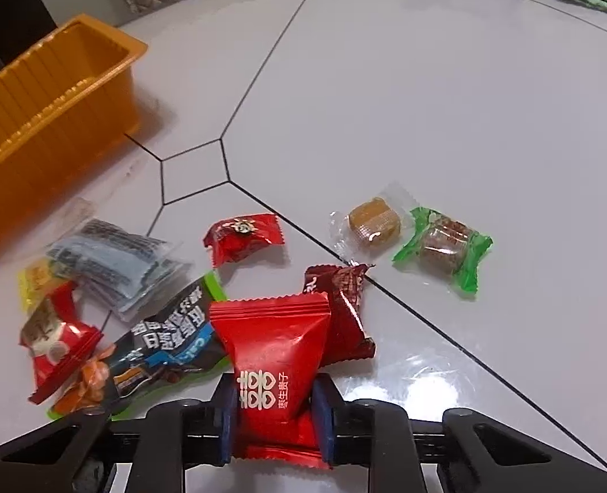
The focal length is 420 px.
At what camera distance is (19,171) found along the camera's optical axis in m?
0.260

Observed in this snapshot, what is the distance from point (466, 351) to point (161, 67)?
14.51 inches

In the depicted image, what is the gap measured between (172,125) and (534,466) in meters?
0.319

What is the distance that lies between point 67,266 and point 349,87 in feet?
0.737

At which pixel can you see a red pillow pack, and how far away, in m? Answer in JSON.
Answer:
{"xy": [273, 355], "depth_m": 0.136}

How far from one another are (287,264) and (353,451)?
135mm

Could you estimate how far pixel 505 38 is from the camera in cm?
31.1

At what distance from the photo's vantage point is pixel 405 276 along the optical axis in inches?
8.04

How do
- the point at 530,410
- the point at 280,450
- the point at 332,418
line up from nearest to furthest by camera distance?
the point at 332,418 < the point at 280,450 < the point at 530,410

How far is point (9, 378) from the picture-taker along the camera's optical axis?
0.212m

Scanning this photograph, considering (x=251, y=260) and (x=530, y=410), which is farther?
(x=251, y=260)

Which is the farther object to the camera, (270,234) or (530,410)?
(270,234)

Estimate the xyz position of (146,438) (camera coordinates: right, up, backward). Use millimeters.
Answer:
(-30, -37, -74)

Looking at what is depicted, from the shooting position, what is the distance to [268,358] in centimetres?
13.6

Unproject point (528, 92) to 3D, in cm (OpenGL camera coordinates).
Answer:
(16.3, 11.3, -26.7)

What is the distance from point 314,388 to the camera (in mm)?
131

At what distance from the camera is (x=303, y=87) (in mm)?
308

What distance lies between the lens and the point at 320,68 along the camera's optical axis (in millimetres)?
321
